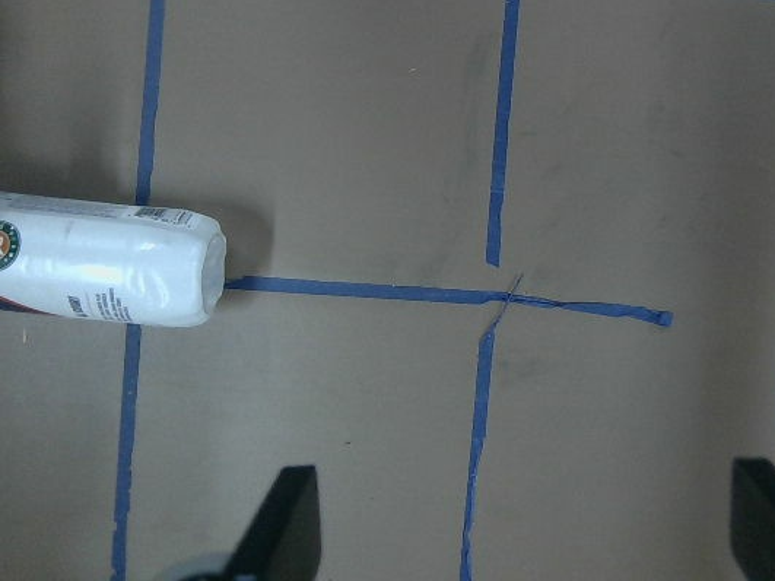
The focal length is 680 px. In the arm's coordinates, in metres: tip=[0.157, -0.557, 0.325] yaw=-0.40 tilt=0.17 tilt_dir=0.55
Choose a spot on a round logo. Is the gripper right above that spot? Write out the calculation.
Round logo: at (8, 231)
Going straight down, the gripper lands at: (447, 328)
Offset right in the image ≈ -0.258 m
Offset up in the image ≈ 0.071 m
Image right, in the arm's axes = (cos(yaw), sin(yaw)) = (cos(-0.40), sin(-0.40)) = (0.921, -0.389)
Image up, in the arm's axes = (-sin(yaw), cos(yaw)) = (0.389, 0.921)
Move = offset right × image right + offset up × image up = -0.258 × (0.921, -0.389) + 0.071 × (0.389, 0.921) = (-0.210, 0.166) m
New position = tip + move = (0.157, -0.557) + (-0.210, 0.166) = (-0.053, -0.391) m
Length of the move = √((-0.210)² + 0.166²) = 0.268 m
Lined up (within 0.02 m)? 0.268 ≥ 0.02, so no
